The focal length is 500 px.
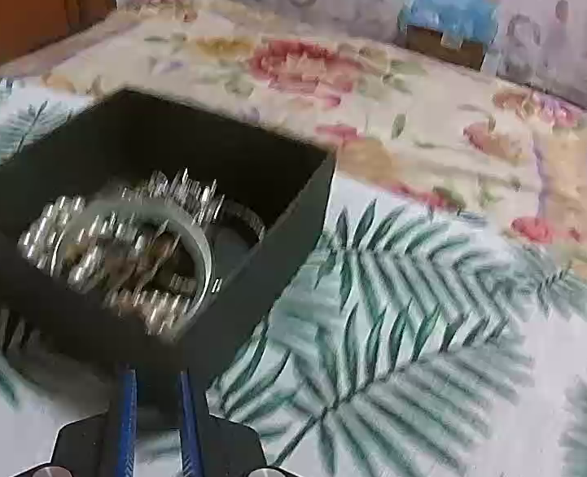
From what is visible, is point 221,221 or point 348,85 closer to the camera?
point 221,221

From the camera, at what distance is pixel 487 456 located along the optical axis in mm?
187

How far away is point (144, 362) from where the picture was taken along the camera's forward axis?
0.16 metres

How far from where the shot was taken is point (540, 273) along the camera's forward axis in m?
0.27

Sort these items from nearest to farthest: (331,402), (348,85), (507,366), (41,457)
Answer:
(41,457) → (331,402) → (507,366) → (348,85)

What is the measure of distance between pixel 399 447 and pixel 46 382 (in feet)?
0.48

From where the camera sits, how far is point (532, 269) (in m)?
0.27

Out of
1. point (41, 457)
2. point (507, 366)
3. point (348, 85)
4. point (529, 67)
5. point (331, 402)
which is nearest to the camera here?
point (41, 457)

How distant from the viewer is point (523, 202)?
0.84 meters

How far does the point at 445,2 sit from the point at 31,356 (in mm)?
1969

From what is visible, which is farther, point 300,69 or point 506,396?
point 300,69

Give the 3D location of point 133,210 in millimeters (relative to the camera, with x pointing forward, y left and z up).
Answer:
(220, 72, 13)

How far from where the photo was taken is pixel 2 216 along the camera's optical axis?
0.685 ft

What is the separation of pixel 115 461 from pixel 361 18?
2.12 m

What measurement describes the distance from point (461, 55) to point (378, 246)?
1660mm

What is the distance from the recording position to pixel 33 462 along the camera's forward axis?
157 millimetres

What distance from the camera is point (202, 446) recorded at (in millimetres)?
88

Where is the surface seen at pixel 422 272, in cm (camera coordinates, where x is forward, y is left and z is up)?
(26.0, -6.9, -1.7)

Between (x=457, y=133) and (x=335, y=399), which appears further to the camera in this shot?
(x=457, y=133)

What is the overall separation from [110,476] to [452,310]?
201 mm

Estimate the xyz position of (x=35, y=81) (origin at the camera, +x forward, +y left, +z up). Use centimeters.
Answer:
(83.8, 47.8, 31.1)

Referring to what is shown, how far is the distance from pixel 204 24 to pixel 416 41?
0.85 m

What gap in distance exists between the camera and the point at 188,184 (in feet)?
0.82
